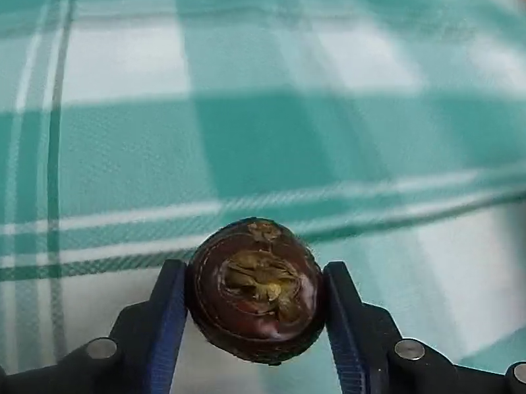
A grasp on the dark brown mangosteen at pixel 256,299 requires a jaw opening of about 38mm.
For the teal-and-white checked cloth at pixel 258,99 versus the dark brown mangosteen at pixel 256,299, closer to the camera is the dark brown mangosteen.
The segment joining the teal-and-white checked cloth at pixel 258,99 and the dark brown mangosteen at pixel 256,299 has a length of 154mm.
